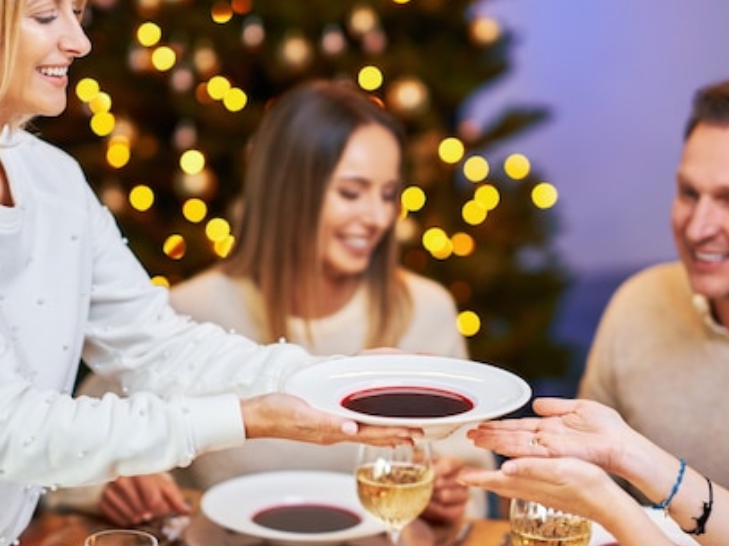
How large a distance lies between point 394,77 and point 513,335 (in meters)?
0.92

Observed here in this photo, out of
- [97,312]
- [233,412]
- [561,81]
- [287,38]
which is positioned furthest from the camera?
[561,81]

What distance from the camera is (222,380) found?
2.07 metres

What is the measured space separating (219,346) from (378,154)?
100 centimetres

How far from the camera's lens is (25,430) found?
1.66 metres

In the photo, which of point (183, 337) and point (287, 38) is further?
point (287, 38)

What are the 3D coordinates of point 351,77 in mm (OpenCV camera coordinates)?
(-38, -599, 4157)

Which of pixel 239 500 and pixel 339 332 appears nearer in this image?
pixel 239 500

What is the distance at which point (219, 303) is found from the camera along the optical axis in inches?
117

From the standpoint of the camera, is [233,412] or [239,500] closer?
[233,412]

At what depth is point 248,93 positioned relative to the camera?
4289 millimetres

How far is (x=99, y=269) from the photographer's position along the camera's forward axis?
6.92 ft

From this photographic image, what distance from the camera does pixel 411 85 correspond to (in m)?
4.14

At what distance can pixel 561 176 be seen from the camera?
17.4 feet

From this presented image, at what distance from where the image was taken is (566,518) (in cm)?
184

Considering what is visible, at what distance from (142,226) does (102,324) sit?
2159 mm

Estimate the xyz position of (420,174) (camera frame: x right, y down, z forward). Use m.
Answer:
(0.17, -0.31, 4.21)

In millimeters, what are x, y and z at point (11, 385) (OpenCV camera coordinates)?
(-435, 139, 1676)

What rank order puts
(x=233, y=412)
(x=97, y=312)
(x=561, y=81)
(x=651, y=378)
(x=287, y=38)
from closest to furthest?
(x=233, y=412), (x=97, y=312), (x=651, y=378), (x=287, y=38), (x=561, y=81)

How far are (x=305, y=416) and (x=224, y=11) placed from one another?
265 centimetres

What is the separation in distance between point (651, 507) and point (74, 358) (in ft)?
3.30

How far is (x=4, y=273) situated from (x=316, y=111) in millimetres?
1259

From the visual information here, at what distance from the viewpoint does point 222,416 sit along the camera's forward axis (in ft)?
5.72
